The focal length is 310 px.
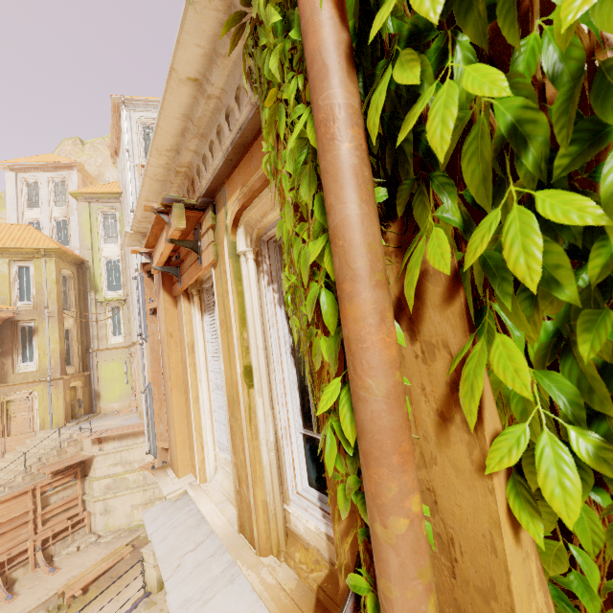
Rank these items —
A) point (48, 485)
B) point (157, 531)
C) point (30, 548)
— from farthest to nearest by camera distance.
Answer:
point (48, 485) → point (30, 548) → point (157, 531)

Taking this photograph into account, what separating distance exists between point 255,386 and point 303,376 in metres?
0.52

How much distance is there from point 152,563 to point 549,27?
1256cm

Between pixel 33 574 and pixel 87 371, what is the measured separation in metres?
12.1

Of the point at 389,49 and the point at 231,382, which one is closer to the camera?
the point at 389,49

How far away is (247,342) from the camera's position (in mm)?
3246

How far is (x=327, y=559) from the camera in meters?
2.50

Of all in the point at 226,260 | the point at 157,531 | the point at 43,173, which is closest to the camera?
the point at 226,260

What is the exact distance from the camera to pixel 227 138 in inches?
109

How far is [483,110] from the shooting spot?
0.77 metres

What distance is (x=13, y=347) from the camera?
18797 millimetres

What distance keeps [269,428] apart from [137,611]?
384 inches

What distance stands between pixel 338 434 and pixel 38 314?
2521 cm

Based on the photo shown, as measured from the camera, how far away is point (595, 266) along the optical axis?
26.5 inches

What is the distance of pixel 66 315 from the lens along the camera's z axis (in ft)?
70.0

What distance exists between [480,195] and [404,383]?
578 millimetres

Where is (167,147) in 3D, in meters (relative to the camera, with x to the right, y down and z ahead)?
(-1.52, -1.74, 3.34)

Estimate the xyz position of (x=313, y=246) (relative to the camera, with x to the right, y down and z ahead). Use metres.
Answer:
(0.03, -0.23, 1.16)

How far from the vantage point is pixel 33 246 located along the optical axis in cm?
1938

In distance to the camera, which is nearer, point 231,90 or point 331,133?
point 331,133

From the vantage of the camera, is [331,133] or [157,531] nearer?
[331,133]

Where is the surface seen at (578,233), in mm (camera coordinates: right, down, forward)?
(605, -163, 683)

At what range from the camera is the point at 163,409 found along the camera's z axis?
21.0 feet
